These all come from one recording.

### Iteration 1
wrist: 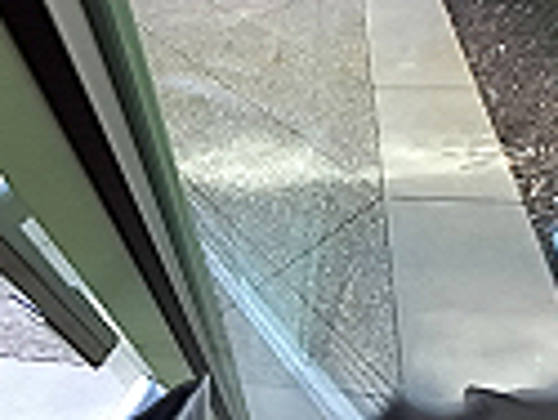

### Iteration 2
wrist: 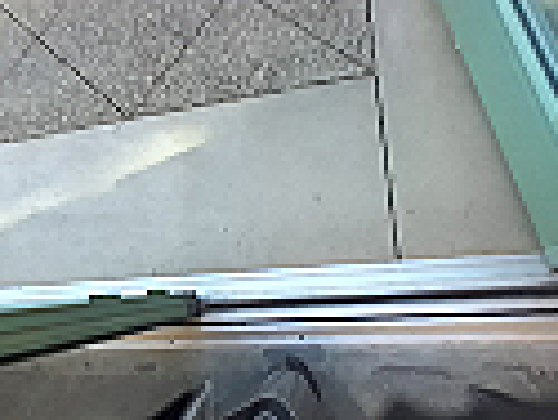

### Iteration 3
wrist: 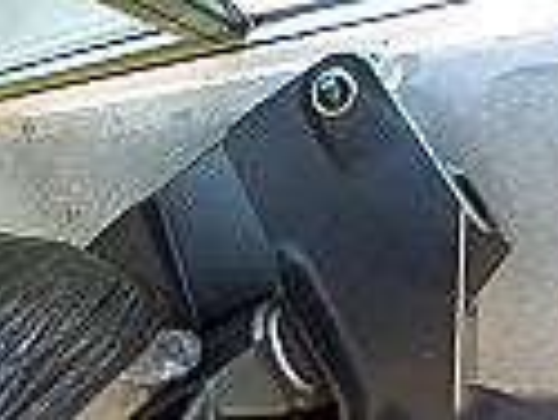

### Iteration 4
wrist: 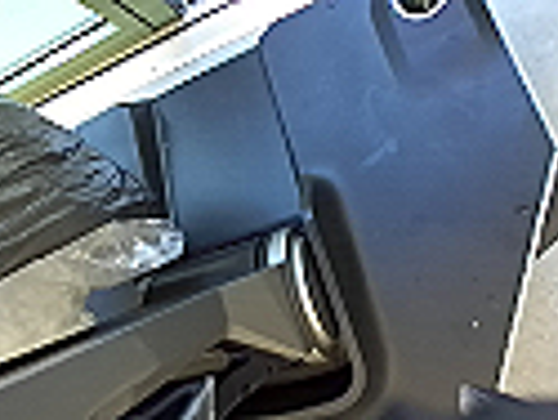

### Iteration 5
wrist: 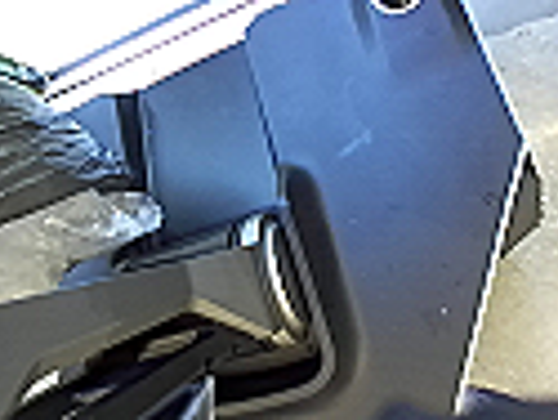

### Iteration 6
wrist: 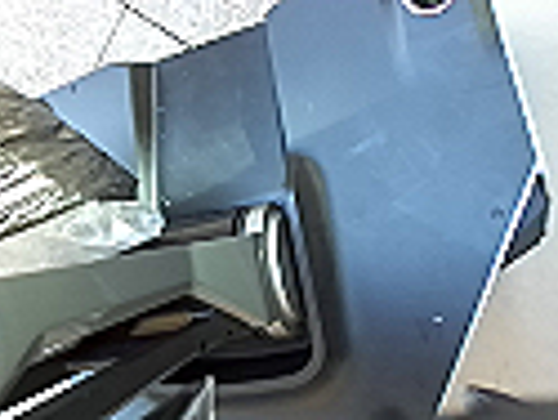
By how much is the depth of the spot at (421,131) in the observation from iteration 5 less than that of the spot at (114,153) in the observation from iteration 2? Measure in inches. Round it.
33 inches

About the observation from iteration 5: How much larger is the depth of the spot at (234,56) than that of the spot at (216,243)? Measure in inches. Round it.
6 inches

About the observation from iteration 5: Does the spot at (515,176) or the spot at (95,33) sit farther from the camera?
The spot at (95,33)

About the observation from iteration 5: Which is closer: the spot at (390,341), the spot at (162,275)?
The spot at (162,275)

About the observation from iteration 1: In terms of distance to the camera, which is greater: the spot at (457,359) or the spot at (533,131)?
The spot at (533,131)

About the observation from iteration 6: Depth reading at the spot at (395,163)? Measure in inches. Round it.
16 inches

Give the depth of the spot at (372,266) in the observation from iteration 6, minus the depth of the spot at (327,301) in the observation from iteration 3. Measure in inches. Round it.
-4 inches

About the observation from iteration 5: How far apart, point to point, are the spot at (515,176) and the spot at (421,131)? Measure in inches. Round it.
4 inches

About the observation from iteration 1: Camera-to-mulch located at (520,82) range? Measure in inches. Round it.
68 inches

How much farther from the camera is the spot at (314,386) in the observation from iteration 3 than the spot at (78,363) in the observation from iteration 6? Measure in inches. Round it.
9 inches

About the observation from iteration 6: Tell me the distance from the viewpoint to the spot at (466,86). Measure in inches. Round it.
15 inches

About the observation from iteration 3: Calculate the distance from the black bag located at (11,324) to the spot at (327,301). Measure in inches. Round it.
13 inches

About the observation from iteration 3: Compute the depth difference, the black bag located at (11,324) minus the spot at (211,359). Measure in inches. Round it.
-3 inches

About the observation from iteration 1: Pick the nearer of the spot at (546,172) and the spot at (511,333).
The spot at (511,333)

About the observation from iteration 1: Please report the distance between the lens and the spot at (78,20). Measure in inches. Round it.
8 inches

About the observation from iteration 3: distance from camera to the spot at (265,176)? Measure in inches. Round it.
21 inches

